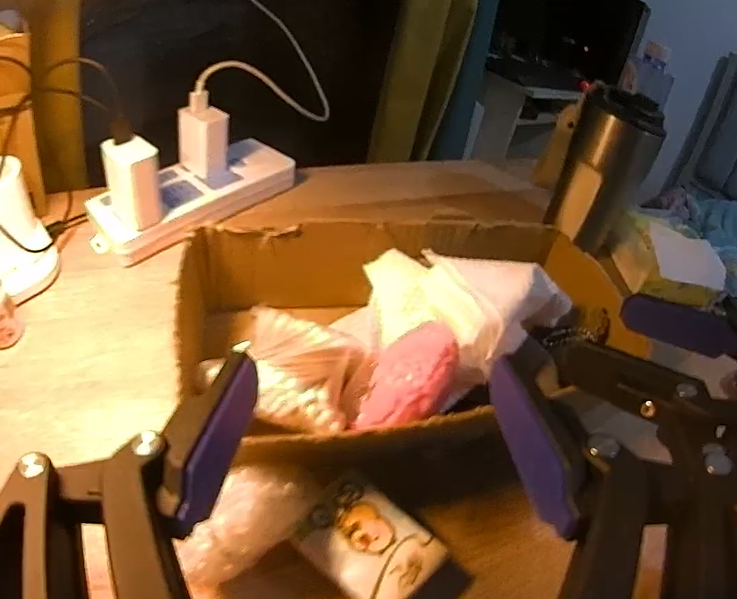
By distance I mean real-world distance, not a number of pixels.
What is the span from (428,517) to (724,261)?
1353 mm

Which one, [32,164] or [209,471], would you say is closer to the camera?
[209,471]

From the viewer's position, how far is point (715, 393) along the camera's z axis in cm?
28.4

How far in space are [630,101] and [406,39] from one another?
0.58 m

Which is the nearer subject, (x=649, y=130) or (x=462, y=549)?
(x=462, y=549)

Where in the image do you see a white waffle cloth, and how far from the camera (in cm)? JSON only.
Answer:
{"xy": [484, 306], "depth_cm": 19.9}

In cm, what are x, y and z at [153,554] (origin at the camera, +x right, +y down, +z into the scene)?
(-3.4, 4.2, 5.2)

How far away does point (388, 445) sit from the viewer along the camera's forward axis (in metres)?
0.18

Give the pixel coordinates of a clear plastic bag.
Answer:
(243, 519)

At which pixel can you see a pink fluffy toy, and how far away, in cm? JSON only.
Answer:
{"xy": [408, 385], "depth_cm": 17.4}

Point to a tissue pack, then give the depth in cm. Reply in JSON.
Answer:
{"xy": [374, 547], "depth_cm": 16.1}

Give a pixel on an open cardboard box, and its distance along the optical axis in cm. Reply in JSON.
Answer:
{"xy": [298, 264], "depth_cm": 25.3}

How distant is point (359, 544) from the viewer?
16.1cm

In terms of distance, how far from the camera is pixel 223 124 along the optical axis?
311 millimetres

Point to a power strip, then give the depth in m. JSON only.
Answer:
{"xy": [194, 209], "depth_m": 0.304}

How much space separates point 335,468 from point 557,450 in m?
0.13

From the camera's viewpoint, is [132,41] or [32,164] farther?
[132,41]

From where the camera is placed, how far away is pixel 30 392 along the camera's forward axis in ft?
0.62

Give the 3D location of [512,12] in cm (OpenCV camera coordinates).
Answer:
(52.5, -101.6, 120.0)

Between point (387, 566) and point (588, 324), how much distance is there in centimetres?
18.7

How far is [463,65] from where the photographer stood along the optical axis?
2.922 feet

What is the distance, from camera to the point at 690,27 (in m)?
1.17

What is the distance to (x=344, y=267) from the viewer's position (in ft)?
0.86
